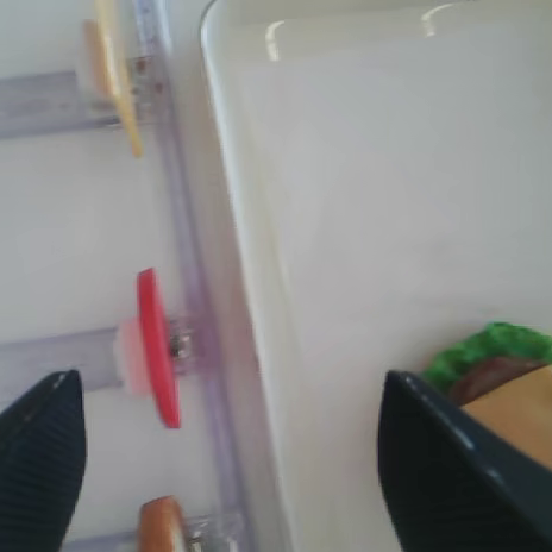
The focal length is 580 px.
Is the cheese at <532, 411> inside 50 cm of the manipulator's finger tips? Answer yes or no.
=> Yes
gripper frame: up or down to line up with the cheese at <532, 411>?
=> Down
